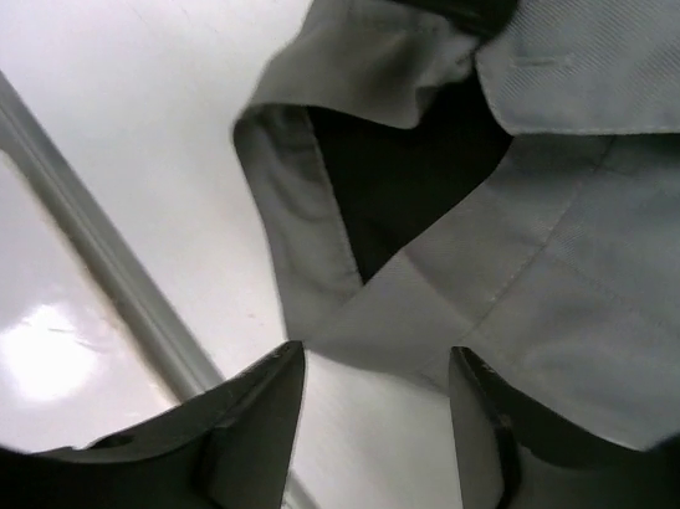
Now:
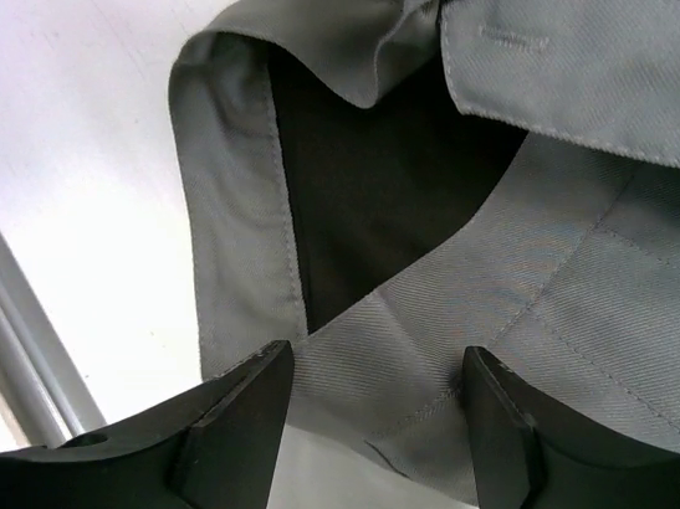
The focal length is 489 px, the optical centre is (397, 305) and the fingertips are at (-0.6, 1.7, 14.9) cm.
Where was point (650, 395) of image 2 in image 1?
[650, 308]
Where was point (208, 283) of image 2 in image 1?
[284, 272]
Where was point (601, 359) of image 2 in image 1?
[606, 283]
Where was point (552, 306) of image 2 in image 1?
[562, 243]
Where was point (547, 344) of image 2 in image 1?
[559, 276]
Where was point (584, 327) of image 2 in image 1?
[590, 257]
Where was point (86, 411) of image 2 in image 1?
[208, 371]
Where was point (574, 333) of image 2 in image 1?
[582, 263]
